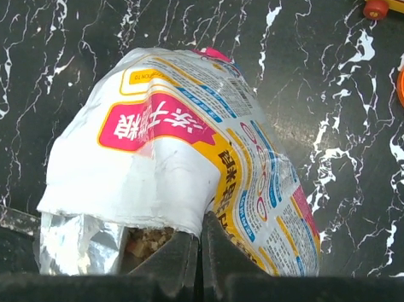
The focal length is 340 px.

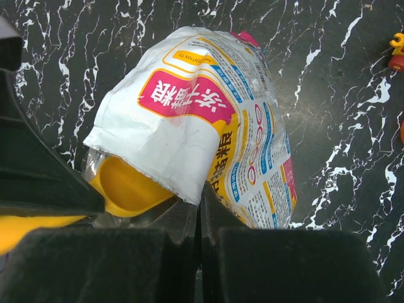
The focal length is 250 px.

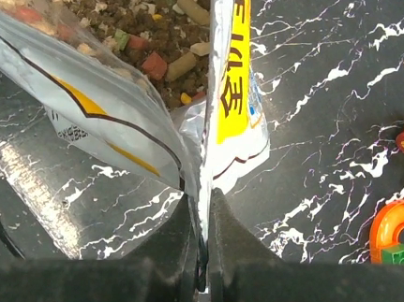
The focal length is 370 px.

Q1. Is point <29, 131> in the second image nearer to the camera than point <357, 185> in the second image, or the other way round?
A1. Point <29, 131> in the second image.

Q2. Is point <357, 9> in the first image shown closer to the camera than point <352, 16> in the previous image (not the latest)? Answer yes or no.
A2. No.

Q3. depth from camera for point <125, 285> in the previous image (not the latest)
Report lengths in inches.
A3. 1.1 inches.

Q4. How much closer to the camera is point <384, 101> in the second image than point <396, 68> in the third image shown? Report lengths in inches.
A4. 2.4 inches.

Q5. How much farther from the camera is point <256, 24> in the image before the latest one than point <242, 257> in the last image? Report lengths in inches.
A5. 12.5 inches.

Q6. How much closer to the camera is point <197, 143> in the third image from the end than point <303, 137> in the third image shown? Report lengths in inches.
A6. 10.3 inches.

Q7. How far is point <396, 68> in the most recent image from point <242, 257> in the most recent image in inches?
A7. 18.1 inches.

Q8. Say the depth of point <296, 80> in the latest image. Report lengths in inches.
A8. 16.4 inches.

